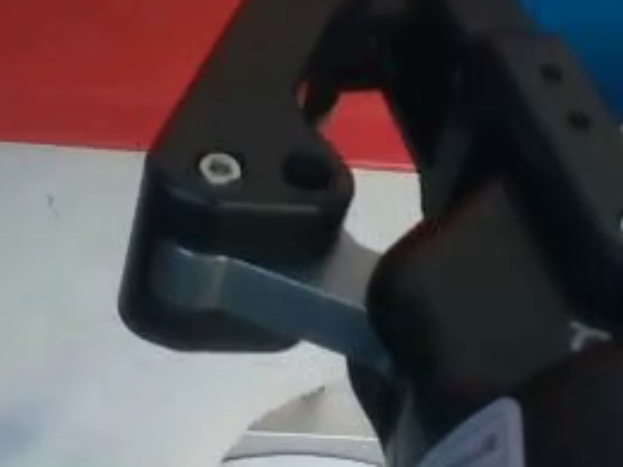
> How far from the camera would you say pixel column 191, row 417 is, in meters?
about 0.519 m
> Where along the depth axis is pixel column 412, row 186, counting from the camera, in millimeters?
about 463 mm
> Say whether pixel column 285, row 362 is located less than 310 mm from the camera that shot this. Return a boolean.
false
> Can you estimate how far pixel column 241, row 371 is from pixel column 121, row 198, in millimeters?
about 85 mm
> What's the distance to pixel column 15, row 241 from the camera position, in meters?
about 0.471 m
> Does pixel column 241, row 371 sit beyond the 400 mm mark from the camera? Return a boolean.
true
